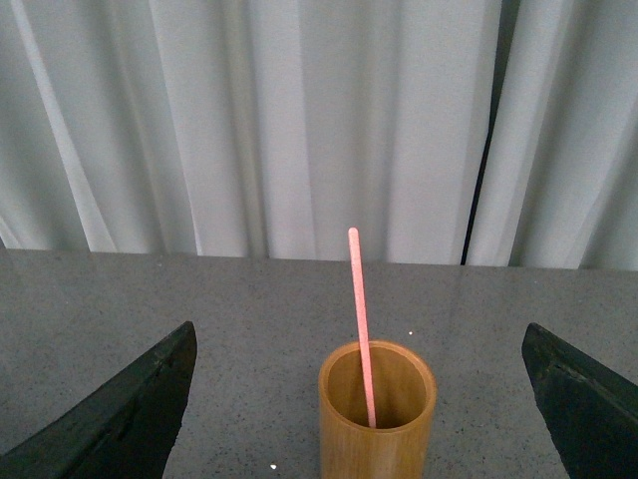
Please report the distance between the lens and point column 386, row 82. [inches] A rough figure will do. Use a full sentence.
The camera sees point column 386, row 82 at a depth of 20 in.

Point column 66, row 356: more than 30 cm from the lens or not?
Yep.

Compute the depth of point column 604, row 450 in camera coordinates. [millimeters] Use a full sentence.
Point column 604, row 450 appears at a camera distance of 75 mm.

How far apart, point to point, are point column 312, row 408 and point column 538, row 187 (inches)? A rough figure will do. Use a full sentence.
Going straight from point column 312, row 408 to point column 538, row 187 covers 19 in.

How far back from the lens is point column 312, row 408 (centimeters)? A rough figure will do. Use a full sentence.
From the lens, point column 312, row 408 is about 41 cm away.

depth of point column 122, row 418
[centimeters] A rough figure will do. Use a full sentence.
The depth of point column 122, row 418 is 7 cm.

